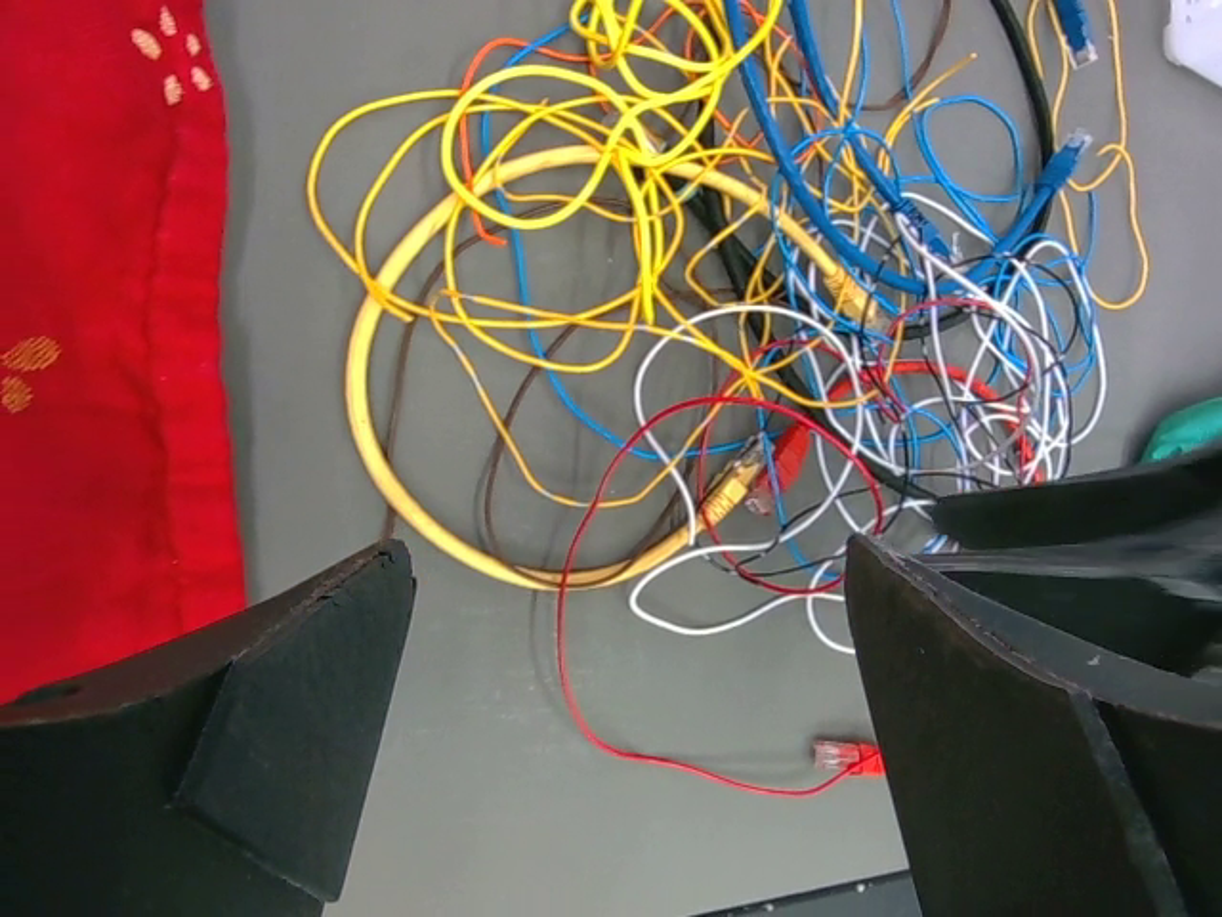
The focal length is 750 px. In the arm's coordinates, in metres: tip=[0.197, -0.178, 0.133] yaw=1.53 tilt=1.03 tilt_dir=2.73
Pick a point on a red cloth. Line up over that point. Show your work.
Red cloth: pixel (121, 554)
Where the gripper would land: (454, 534)
Gap right in the picture: about -0.093 m
Gap up in the picture: about -0.002 m
Picture right, in the arm's axes = (cos(yaw), sin(yaw)) = (cos(1.53), sin(1.53)) = (0.041, 0.999)
Picture up, in the arm's axes = (-sin(yaw), cos(yaw)) = (-0.999, 0.041)
Move = gap right * picture right + gap up * picture up = -0.093 * (0.041, 0.999) + (-0.002) * (-0.999, 0.041) = (-0.002, -0.093) m
Target = tip + move = (0.197, -0.178) + (-0.002, -0.093) = (0.195, -0.271) m
Distance to move = sqrt((-0.002)^2 + (-0.093)^2) = 0.093 m
Lined up before the move (within 0.02 m)? 0.093 >= 0.02, so no
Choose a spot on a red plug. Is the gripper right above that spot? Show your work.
Red plug: pixel (860, 759)
Where the gripper would land: (454, 534)
Gap right in the picture: about 0.184 m
Gap up in the picture: about -0.105 m
Picture right, in the arm's axes = (cos(yaw), sin(yaw)) = (cos(1.53), sin(1.53)) = (0.041, 0.999)
Picture up, in the arm's axes = (-sin(yaw), cos(yaw)) = (-0.999, 0.041)
Move = gap right * picture right + gap up * picture up = 0.184 * (0.041, 0.999) + (-0.105) * (-0.999, 0.041) = (0.112, 0.180) m
Target = tip + move = (0.197, -0.178) + (0.112, 0.180) = (0.309, 0.002) m
Distance to move = sqrt(0.112^2 + 0.180^2) = 0.212 m
Lined up (within 0.02 m)? 0.212 >= 0.02, so no
